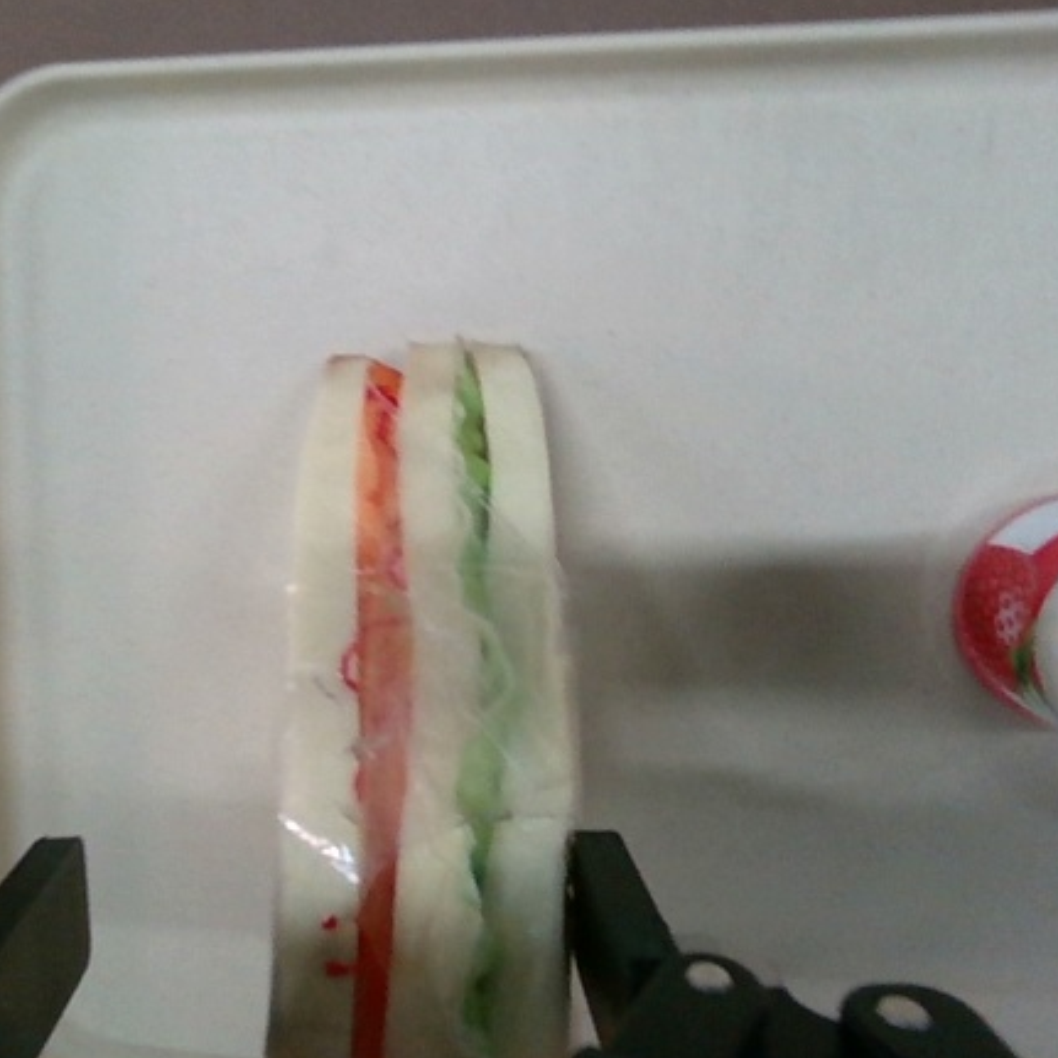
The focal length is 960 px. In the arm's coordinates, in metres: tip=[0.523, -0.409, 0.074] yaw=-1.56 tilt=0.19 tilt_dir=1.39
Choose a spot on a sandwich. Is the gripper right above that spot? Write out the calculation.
Sandwich: pixel (423, 693)
Spot straight below the gripper: (321, 814)
Error right in the image ≈ 0.020 m
Error up in the image ≈ 0.028 m
Image right, in the arm's axes = (cos(yaw), sin(yaw)) = (cos(-1.56), sin(-1.56)) = (0.011, -1.000)
Image up, in the arm's axes = (-sin(yaw), cos(yaw)) = (1.000, 0.011)
Move = error right * image right + error up * image up = 0.020 * (0.011, -1.000) + 0.028 * (1.000, 0.011) = (0.028, -0.020) m
Target = tip + move = (0.523, -0.409) + (0.028, -0.020) = (0.551, -0.429) m
Length of the move = sqrt(0.028^2 + (-0.020)^2) = 0.034 m
Lined up (within 0.02 m)? 0.034 >= 0.02, so no
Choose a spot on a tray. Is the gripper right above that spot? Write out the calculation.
Tray: pixel (779, 276)
Spot straight below the gripper: (321, 814)
Error right in the image ≈ 0.085 m
Error up in the image ≈ 0.095 m
Image right, in the arm's axes = (cos(yaw), sin(yaw)) = (cos(-1.56), sin(-1.56)) = (0.011, -1.000)
Image up, in the arm's axes = (-sin(yaw), cos(yaw)) = (1.000, 0.011)
Move = error right * image right + error up * image up = 0.085 * (0.011, -1.000) + 0.095 * (1.000, 0.011) = (0.096, -0.084) m
Target = tip + move = (0.523, -0.409) + (0.096, -0.084) = (0.619, -0.493) m
Length of the move = sqrt(0.096^2 + (-0.084)^2) = 0.128 m
Lined up (within 0.02 m)? 0.128 >= 0.02, so no
